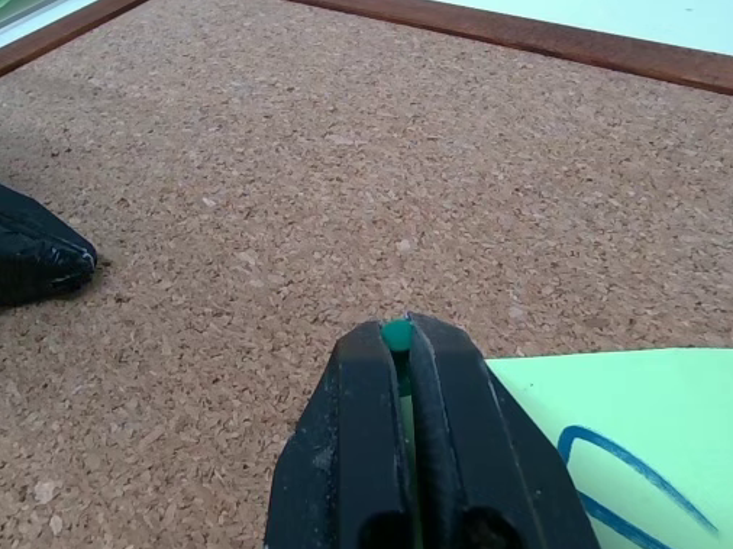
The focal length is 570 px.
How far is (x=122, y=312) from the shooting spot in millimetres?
123

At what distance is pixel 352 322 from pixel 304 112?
3.26 inches

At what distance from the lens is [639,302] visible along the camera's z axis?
115mm

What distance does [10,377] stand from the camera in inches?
4.47

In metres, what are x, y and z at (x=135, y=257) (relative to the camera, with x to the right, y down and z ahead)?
(-0.055, -0.004, 0.135)

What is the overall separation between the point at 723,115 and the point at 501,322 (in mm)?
96

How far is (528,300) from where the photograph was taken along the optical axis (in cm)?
11.7

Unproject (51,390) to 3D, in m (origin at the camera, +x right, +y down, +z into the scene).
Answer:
(-0.062, 0.023, 0.110)

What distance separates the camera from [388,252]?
13.0 centimetres

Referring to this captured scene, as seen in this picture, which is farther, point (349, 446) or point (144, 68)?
point (144, 68)

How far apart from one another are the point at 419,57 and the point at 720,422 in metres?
0.141

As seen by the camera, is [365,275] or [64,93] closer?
[365,275]

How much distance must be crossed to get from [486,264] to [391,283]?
21mm

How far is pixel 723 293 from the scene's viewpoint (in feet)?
0.378

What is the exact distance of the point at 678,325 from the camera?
0.111m

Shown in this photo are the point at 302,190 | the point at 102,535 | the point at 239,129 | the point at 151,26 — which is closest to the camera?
the point at 102,535

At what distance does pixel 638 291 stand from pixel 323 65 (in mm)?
126

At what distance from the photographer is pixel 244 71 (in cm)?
19.5

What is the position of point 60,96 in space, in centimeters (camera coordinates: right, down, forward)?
(-10.7, -6.2, 19.5)

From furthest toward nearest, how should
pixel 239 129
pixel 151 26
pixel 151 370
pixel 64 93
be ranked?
1. pixel 151 26
2. pixel 64 93
3. pixel 239 129
4. pixel 151 370

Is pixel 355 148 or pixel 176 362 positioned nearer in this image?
pixel 176 362

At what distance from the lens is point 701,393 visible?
3.97 inches

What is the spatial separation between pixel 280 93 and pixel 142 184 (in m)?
0.055
